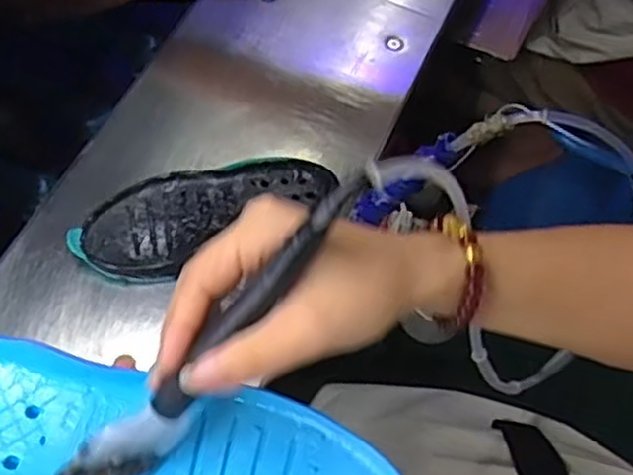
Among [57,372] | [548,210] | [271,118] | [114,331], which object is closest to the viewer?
[57,372]

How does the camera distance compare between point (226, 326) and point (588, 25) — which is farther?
point (588, 25)

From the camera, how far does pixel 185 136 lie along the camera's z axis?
0.662 meters

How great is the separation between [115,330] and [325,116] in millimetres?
271

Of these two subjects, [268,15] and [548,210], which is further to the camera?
[548,210]

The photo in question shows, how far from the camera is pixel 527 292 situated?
12.90 inches

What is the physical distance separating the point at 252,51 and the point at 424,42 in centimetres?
17.6

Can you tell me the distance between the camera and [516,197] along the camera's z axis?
4.146 ft

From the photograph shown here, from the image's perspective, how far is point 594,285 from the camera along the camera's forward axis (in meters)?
0.339

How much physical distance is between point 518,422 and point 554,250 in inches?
10.26

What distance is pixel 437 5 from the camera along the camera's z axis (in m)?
0.761

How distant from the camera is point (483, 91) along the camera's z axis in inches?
39.42

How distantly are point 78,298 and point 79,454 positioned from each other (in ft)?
0.954

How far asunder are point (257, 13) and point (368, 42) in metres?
0.114

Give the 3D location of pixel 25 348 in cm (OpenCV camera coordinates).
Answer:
(-13.1, 5.0, 32.5)

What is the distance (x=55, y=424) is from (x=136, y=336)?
0.812ft

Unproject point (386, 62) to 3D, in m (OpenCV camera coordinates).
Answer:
(0.069, -0.174, 0.718)

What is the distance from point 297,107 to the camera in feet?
2.236

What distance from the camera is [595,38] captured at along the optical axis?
81.4 centimetres

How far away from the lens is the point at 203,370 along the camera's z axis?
0.913 ft

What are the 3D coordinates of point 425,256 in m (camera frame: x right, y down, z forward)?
(0.046, 0.008, 0.308)

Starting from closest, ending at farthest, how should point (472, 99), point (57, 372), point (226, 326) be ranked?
point (226, 326), point (57, 372), point (472, 99)
